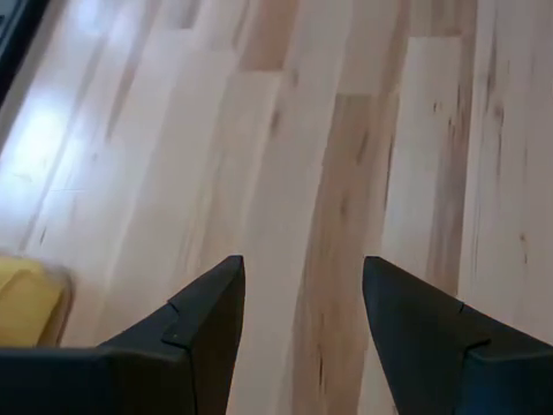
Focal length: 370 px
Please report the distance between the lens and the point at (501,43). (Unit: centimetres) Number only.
24.8

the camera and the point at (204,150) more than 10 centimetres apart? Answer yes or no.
yes

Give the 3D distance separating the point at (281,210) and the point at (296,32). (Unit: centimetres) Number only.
14.8

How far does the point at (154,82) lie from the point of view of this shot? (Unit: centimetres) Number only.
31.7

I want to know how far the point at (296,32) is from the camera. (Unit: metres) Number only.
0.296

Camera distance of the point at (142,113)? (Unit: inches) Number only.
12.2

